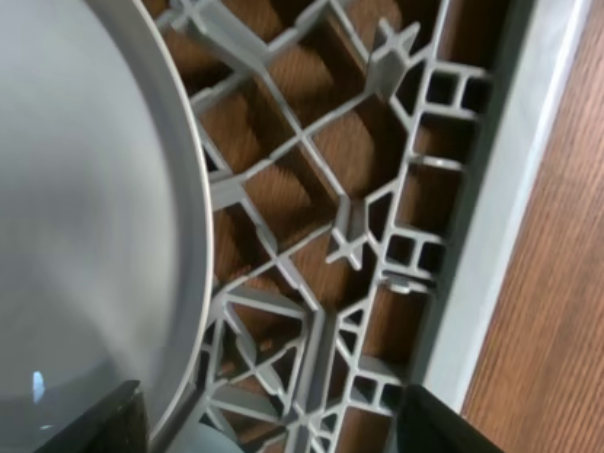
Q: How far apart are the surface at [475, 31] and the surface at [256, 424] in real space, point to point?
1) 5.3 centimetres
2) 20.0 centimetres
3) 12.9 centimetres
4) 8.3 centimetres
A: 2) 20.0 centimetres
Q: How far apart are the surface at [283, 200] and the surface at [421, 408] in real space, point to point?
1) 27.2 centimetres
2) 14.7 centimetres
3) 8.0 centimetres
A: 2) 14.7 centimetres
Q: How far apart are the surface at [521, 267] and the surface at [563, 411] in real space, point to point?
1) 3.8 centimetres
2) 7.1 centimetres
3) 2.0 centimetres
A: 2) 7.1 centimetres
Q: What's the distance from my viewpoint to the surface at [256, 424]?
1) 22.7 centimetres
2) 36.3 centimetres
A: 1) 22.7 centimetres
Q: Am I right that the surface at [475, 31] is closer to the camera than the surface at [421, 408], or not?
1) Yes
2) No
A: 2) No
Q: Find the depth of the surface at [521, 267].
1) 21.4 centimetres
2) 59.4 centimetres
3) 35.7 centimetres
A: 1) 21.4 centimetres
